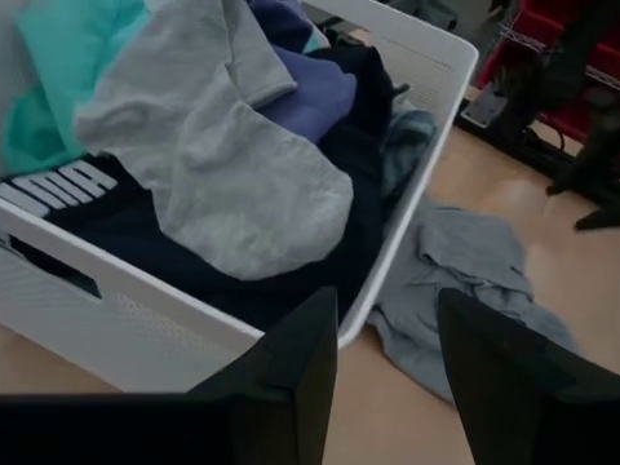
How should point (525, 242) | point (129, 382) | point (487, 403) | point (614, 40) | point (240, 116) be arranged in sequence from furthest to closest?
point (614, 40) > point (525, 242) > point (129, 382) > point (240, 116) > point (487, 403)

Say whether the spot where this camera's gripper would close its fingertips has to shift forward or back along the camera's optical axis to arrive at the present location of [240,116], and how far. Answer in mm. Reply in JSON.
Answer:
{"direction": "forward", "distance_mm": 116}

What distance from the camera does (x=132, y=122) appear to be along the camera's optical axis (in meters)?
0.245

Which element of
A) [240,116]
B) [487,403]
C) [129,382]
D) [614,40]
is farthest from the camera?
[614,40]

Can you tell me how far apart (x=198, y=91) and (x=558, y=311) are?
1.504ft

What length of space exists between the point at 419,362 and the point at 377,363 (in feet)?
0.133

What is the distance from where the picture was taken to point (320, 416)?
0.085 metres

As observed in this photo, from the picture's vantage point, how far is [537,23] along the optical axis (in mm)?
1663

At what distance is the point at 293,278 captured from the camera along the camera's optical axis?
22.4 centimetres

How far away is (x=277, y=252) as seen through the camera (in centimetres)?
21.9

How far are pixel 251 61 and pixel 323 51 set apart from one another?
0.183ft

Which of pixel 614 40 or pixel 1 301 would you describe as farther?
pixel 614 40

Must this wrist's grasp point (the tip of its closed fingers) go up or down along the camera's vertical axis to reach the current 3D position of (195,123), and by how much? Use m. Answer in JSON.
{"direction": "up", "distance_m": 0.079}

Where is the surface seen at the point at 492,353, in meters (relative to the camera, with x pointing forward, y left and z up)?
(0.072, -0.033, -0.022)

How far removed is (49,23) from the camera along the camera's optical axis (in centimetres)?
30.5

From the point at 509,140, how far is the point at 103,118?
0.634 meters

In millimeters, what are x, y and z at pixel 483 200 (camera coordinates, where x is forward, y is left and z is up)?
(581, -251, 45)

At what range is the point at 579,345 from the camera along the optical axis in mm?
441

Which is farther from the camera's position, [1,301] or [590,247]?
[590,247]

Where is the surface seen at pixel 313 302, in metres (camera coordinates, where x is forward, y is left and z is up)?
(0.097, -0.001, -0.016)

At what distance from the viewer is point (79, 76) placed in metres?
0.302

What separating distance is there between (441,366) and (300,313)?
343 mm

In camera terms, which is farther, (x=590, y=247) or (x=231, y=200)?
(x=590, y=247)

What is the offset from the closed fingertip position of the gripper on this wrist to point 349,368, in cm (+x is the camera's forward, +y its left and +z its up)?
(26.8, -1.5, -10.3)

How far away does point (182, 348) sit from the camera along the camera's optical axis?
201 mm

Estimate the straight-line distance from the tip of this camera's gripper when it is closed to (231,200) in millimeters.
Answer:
141

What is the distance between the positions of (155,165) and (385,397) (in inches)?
10.55
